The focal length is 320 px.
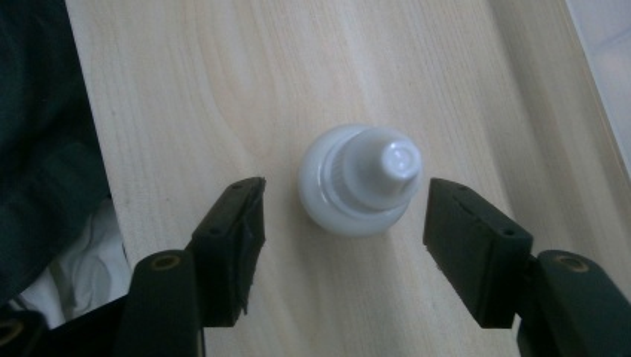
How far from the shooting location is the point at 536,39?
14.4 centimetres

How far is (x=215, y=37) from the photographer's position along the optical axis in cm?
13.7

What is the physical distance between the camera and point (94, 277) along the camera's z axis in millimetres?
211

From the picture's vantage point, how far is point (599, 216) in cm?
14.1

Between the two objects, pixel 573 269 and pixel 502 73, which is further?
pixel 502 73

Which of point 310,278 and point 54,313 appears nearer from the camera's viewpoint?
point 310,278

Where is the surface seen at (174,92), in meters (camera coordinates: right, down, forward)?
(-0.059, -0.036, 0.135)

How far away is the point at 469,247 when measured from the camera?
7.7 cm

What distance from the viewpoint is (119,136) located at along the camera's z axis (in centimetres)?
13.3

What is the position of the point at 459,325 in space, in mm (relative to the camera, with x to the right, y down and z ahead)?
(60, 62, 135)

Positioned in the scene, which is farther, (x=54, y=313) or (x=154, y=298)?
(x=54, y=313)

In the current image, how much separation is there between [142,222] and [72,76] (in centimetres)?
10.9

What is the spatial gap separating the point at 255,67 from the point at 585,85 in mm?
147

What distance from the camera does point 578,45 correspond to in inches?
5.71

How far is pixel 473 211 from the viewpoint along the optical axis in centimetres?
7.7

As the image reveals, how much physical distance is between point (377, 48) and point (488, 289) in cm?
10.7

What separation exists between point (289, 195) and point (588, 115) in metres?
0.138

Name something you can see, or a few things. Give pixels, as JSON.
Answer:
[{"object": "small white bottle", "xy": [362, 180]}]
